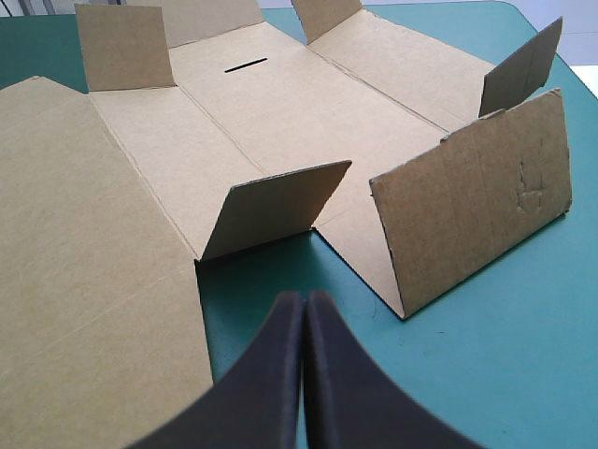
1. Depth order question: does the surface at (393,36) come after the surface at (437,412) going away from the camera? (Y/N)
Y
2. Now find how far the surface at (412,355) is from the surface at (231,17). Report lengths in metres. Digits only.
0.519
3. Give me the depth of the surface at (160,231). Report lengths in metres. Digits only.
0.363
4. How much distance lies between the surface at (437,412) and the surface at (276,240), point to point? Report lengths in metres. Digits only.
0.161
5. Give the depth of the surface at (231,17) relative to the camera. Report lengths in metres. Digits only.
0.635
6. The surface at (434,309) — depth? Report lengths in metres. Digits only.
0.309
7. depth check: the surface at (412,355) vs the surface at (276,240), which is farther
surface at (276,240)
